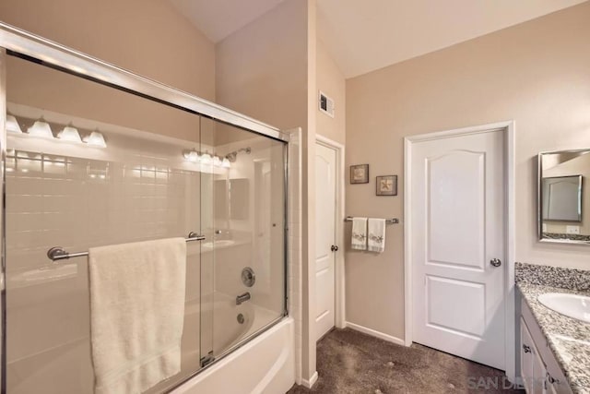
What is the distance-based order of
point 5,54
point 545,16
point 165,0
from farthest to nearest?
point 165,0
point 545,16
point 5,54

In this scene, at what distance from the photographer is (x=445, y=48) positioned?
2111 mm

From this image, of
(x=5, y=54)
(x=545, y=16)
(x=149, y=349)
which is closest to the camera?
(x=5, y=54)

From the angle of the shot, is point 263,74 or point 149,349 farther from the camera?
point 263,74

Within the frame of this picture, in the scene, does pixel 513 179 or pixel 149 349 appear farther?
pixel 513 179

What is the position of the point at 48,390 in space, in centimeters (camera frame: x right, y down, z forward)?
(-143, 113, 137)

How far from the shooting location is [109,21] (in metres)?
1.74

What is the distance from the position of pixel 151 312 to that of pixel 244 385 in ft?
2.48

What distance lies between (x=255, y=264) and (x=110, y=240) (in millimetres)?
1087

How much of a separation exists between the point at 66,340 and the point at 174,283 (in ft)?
3.23

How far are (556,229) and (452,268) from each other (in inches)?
29.7

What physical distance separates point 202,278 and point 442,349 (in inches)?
88.6

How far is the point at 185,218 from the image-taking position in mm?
2074

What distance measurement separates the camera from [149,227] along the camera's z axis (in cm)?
192

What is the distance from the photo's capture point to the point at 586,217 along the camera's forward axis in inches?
63.9

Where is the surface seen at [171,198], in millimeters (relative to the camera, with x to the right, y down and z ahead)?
(-1072, 16, 2045)

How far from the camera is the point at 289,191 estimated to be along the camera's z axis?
6.18 feet

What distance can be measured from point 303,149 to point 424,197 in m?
1.30

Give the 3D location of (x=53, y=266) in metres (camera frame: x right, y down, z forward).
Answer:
(-1.51, 0.43, 1.48)

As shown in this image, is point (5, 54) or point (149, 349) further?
point (149, 349)

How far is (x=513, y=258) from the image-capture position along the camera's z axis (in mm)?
1834

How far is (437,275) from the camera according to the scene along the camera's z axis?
2191mm

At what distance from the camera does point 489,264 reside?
1961 millimetres
